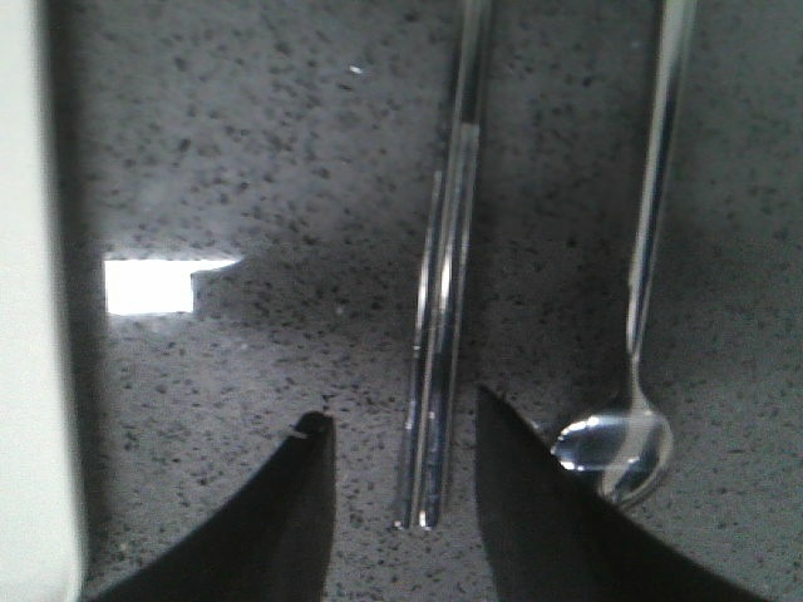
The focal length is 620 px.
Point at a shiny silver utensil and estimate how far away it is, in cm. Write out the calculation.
Location: (424, 448)
Edge pixels: (424, 261), (465, 266)
Size in pixels = sqrt((465 - 424)^2 + (266 - 261)^2) = 41 px
Actual size: about 1.1 cm
Distance = focal length * actual size / size in pixels = 620 * 1.1 / 41 = 16.6 cm
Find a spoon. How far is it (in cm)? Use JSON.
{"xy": [617, 445], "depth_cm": 18.0}
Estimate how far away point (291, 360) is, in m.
0.168
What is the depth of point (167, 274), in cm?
16.0
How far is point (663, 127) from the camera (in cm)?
16.0
